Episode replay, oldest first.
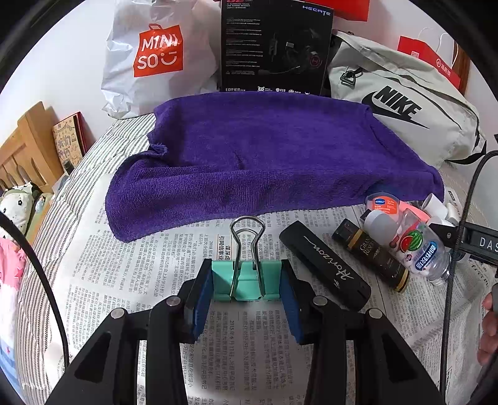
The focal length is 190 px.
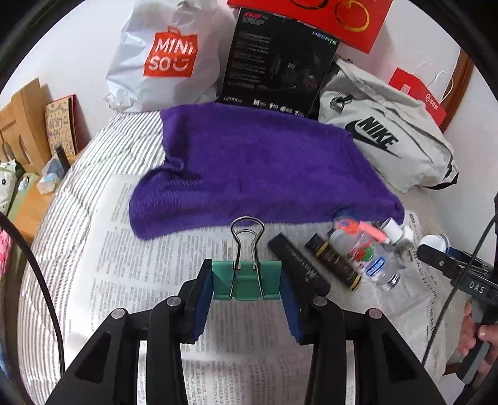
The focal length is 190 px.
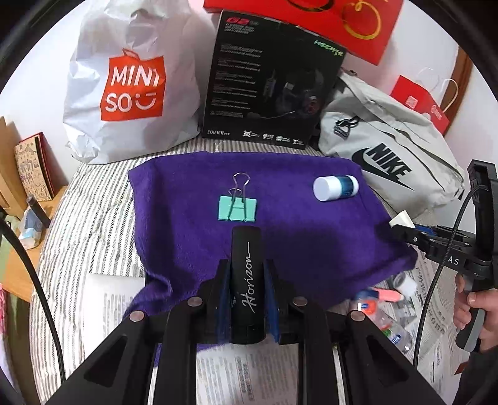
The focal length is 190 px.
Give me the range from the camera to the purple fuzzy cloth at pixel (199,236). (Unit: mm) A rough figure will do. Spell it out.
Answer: one hundred ninety-six millimetres
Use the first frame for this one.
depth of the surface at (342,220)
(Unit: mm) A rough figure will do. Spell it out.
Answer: one hundred fifty-three millimetres
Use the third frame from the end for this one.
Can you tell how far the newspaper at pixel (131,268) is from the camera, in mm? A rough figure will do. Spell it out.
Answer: one hundred twenty millimetres
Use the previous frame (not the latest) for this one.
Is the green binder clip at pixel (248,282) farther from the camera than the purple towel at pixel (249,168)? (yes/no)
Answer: no
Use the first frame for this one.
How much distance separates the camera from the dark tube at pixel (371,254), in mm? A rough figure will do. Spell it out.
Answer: one hundred twenty-one millimetres
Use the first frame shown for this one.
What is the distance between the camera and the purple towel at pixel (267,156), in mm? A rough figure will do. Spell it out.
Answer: one hundred ninety-four millimetres
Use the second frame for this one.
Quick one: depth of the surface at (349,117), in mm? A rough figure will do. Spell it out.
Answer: three hundred thirty-nine millimetres
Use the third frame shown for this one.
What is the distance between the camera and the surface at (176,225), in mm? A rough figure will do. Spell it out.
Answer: one hundred ninety-eight millimetres
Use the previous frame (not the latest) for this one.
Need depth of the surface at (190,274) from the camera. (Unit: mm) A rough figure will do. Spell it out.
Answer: one hundred sixty millimetres
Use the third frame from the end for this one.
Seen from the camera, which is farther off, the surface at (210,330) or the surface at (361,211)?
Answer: the surface at (361,211)
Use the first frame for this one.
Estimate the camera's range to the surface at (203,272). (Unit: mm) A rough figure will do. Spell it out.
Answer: ninety-nine millimetres
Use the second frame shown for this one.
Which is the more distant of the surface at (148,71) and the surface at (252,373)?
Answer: the surface at (148,71)
